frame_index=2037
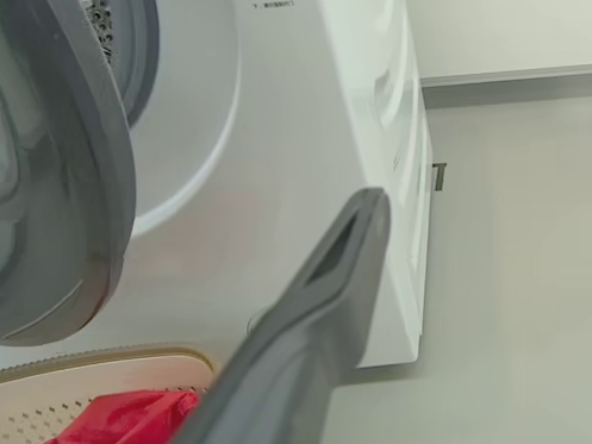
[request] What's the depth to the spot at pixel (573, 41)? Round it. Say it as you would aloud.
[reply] ninety-seven centimetres
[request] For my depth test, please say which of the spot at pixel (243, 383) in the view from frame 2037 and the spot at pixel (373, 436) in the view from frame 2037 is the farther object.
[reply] the spot at pixel (373, 436) in the view from frame 2037
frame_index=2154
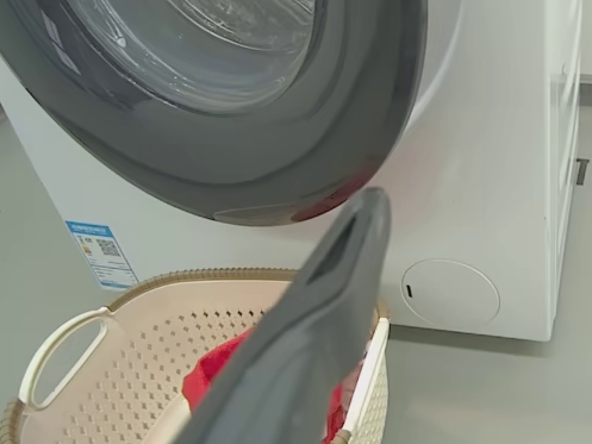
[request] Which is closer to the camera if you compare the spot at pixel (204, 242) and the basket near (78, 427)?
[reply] the basket near (78, 427)
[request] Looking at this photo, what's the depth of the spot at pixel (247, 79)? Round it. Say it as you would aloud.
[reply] fifty-eight centimetres
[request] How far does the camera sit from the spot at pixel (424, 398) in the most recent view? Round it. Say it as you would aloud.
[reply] sixty-three centimetres
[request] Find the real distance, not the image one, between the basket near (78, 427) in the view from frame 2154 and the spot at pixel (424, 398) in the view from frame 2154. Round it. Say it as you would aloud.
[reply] thirty-two centimetres
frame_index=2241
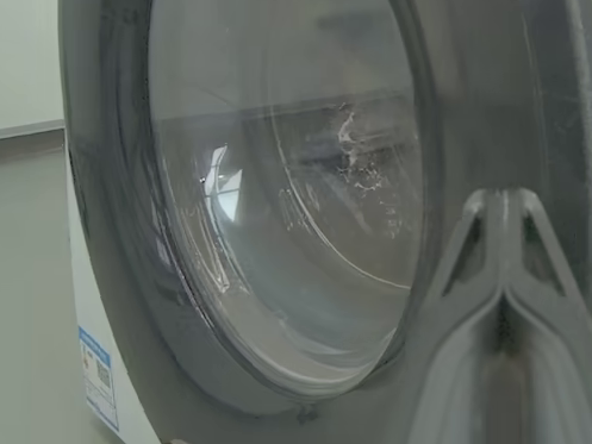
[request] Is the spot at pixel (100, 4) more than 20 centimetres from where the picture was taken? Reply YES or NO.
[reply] YES
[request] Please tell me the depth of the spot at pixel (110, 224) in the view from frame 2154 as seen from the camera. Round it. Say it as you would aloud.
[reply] seventy-eight centimetres
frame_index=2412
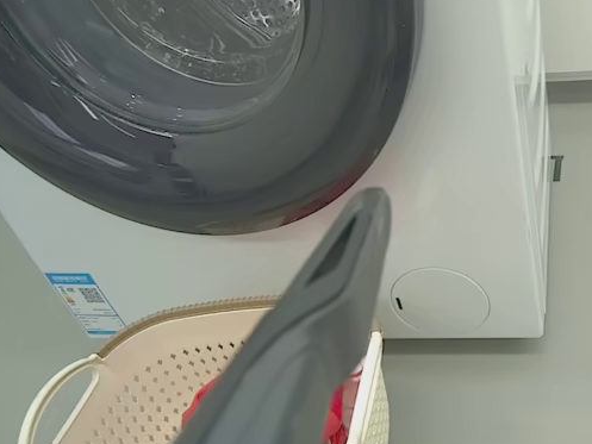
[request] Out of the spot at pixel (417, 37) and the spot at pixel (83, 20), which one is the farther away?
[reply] the spot at pixel (83, 20)
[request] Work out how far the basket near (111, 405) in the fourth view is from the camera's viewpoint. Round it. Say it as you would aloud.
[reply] sixty-five centimetres
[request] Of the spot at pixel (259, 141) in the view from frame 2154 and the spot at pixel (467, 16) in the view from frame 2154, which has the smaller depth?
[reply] the spot at pixel (467, 16) in the view from frame 2154
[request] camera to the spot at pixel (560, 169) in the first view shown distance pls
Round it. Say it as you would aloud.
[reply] eighty-eight centimetres
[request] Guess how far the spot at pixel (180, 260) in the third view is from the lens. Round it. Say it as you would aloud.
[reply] thirty-one centimetres
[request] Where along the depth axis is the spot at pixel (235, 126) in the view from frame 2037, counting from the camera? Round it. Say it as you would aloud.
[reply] forty-nine centimetres
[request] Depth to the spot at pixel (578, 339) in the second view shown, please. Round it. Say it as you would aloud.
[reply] sixty-three centimetres
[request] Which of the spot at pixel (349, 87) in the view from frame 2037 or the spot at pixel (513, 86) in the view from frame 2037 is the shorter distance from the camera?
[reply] the spot at pixel (349, 87) in the view from frame 2037
